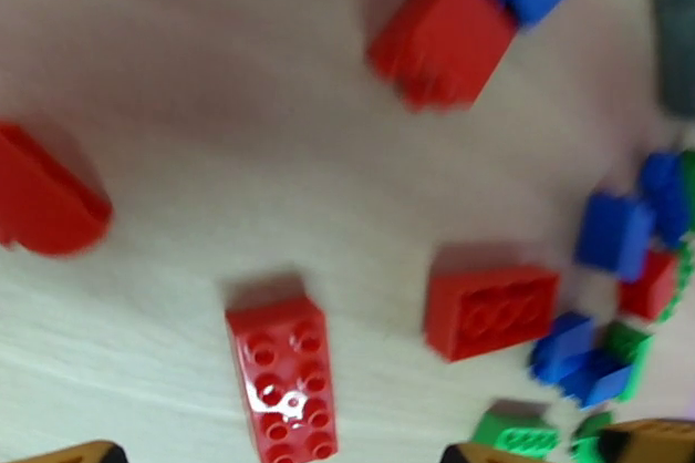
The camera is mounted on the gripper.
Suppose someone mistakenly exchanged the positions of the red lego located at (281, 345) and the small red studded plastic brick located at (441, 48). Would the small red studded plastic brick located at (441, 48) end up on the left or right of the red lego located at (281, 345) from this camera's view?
left
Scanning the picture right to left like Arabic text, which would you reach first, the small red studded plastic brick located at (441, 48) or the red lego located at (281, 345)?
the small red studded plastic brick
